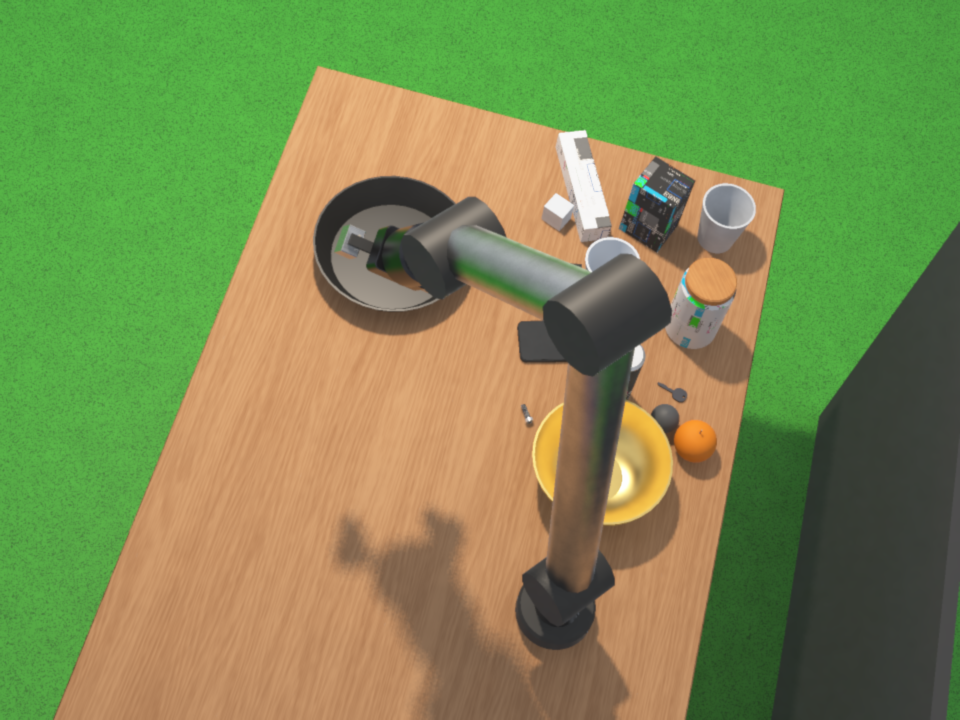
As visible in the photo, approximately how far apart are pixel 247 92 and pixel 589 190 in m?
1.235

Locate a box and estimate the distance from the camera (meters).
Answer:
[656, 204], 2.084 meters

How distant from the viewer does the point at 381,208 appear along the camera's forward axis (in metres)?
2.165

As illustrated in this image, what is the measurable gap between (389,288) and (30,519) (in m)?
0.983

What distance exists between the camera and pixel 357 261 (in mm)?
2118

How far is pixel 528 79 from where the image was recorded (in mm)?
3225

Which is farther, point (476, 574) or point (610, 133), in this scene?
point (610, 133)

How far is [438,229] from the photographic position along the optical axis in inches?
58.58

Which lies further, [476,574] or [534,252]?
[476,574]

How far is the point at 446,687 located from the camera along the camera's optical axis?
183.5 centimetres

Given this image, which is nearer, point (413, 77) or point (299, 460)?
point (299, 460)

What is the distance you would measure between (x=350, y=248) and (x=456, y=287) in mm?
199

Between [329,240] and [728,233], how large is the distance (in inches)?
23.94

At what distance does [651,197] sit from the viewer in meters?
2.079

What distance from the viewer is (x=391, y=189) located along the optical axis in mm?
2156

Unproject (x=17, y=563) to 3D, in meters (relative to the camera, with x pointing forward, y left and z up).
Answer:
(2.594, 0.863, -0.380)

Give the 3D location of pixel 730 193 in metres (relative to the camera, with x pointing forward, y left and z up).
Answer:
(2.151, -0.387, 0.258)

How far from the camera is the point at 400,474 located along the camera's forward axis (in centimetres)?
196.8
